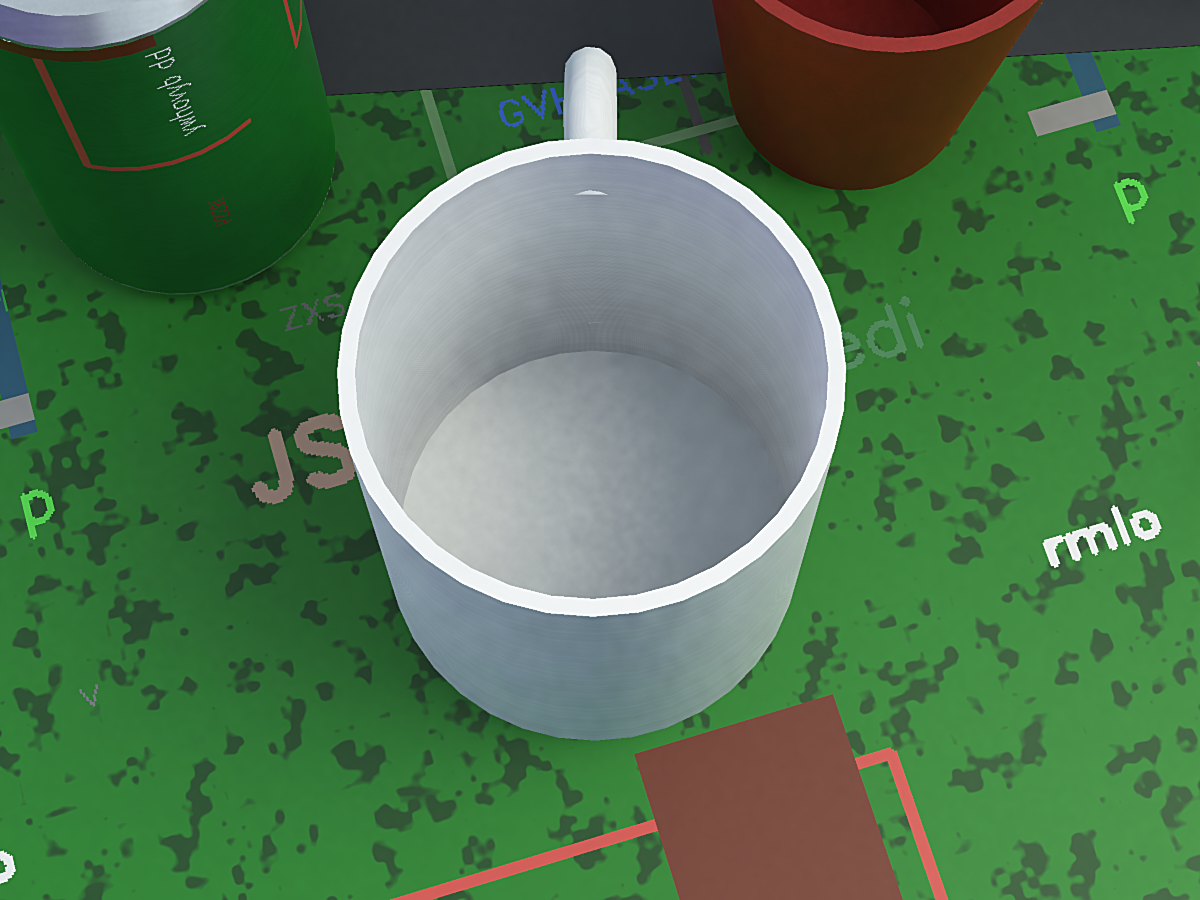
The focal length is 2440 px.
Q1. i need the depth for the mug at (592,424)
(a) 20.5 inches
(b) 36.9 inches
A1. a

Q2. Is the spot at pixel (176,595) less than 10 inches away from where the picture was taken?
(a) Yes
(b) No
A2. b

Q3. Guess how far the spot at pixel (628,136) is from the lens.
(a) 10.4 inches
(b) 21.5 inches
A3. b

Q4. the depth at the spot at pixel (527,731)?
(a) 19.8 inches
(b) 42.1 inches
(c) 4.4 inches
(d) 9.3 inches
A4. a

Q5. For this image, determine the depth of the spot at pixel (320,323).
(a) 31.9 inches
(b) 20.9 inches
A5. b

